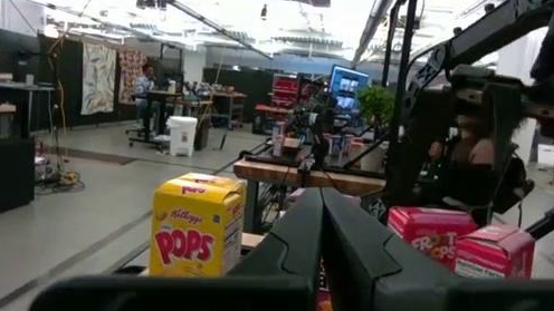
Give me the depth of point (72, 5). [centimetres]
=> 523.1cm
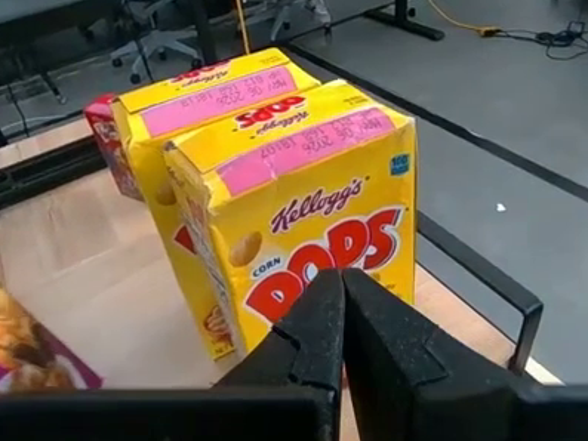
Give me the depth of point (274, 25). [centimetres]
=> 333.8cm
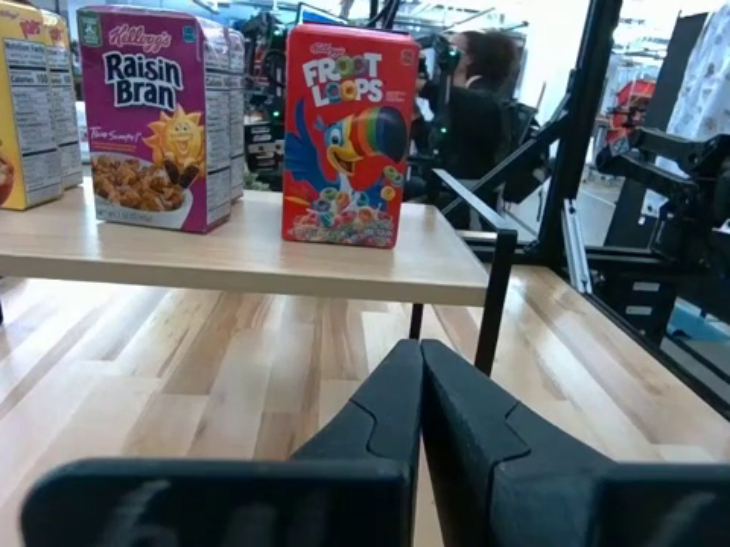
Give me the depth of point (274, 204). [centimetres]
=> 41.2cm
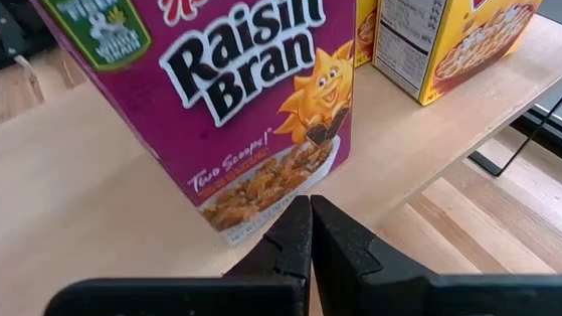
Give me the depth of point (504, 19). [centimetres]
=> 15.7cm
